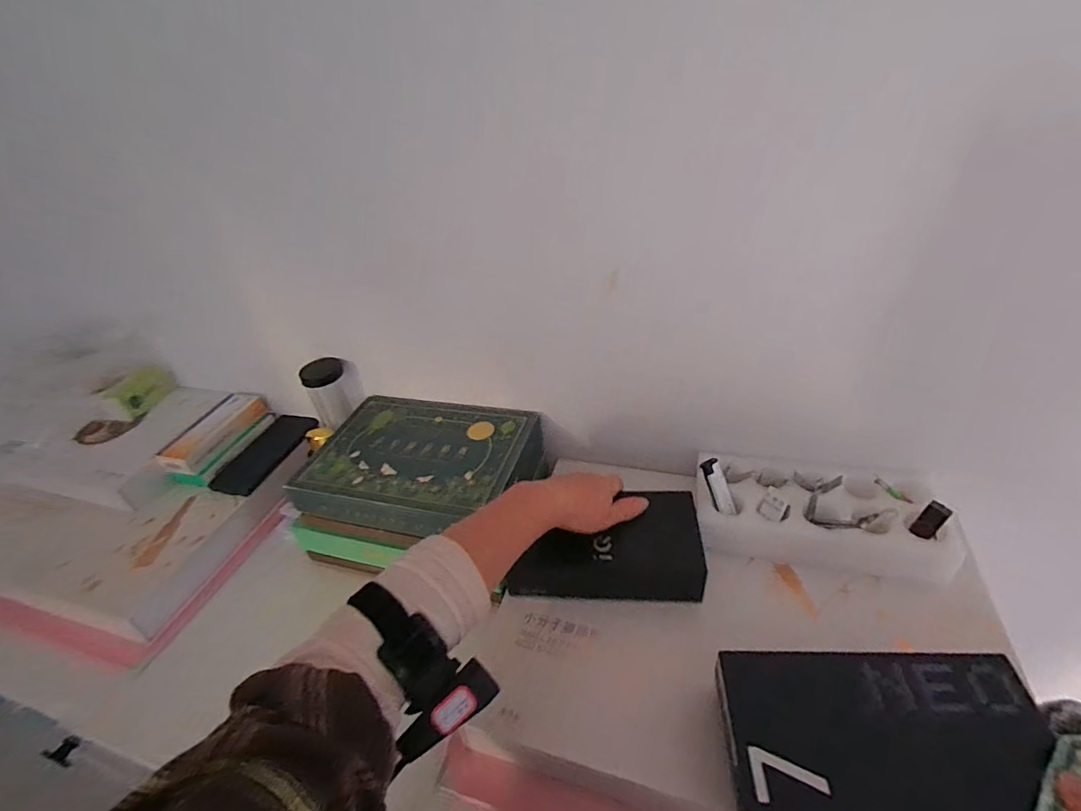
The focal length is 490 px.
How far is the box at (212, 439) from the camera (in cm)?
68.1
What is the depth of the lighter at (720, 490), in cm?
48.8
